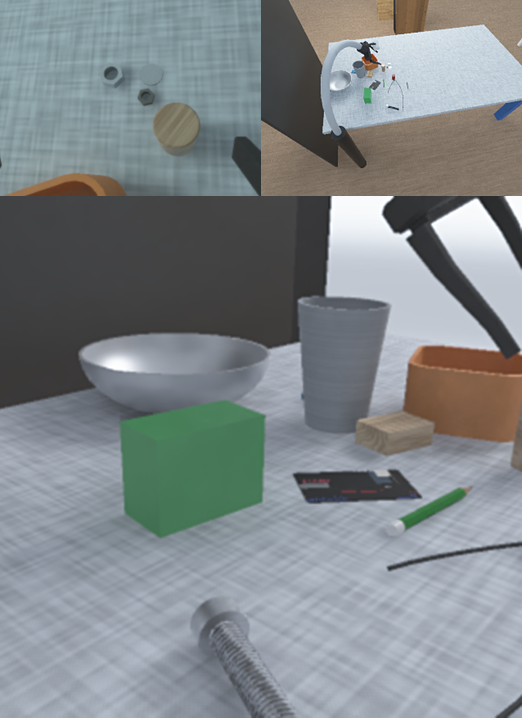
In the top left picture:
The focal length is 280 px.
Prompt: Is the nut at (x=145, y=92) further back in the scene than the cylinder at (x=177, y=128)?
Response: yep

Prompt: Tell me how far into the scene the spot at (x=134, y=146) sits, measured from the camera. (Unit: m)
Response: Estimated at 0.232 meters.

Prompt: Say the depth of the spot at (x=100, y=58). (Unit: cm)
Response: It's roughly 26.1 centimeters from the lens.

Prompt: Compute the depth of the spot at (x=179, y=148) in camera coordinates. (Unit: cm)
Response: I'd estimate 17.2 centimeters.

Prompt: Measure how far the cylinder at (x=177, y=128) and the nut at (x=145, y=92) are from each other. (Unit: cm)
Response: My estimate is 7.4 centimeters.

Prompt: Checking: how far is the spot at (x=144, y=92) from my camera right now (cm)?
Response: About 24.0 centimeters from the camera.

